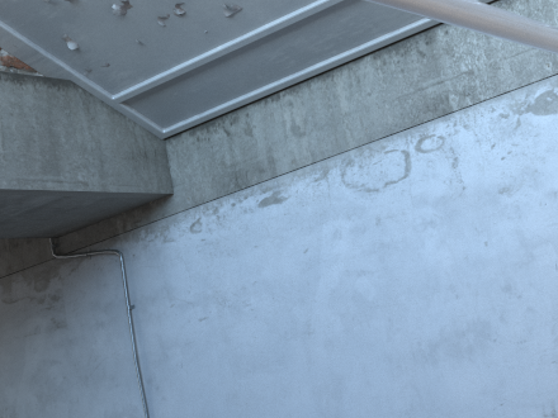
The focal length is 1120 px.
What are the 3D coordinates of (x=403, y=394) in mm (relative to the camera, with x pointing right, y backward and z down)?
(647, -5893, 952)

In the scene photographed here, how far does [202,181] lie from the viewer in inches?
268

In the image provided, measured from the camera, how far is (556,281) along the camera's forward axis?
17.6 ft

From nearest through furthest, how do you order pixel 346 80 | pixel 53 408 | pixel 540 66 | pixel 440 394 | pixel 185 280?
pixel 540 66 → pixel 440 394 → pixel 346 80 → pixel 185 280 → pixel 53 408

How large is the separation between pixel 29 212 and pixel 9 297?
1.44m

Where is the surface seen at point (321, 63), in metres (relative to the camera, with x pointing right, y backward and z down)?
(0.23, -6.17, -0.80)

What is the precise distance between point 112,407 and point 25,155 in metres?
1.91

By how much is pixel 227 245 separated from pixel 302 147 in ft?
2.56

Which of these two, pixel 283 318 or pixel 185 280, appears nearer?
pixel 283 318

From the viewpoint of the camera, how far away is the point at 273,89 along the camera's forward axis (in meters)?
6.40

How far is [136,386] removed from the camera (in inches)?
280

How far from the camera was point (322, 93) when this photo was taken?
246 inches

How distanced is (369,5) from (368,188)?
99cm

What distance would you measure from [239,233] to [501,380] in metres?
1.83

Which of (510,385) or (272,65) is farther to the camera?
(272,65)

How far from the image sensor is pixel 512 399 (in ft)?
18.0

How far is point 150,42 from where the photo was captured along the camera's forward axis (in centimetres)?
618

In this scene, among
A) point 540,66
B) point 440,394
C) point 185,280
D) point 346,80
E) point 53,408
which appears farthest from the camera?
point 53,408

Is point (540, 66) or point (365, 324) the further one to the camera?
point (365, 324)

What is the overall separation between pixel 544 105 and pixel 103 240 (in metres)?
3.17

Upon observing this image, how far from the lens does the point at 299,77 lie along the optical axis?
628cm

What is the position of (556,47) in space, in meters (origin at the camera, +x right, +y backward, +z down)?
(0.99, -3.93, -0.57)

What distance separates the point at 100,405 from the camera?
288 inches
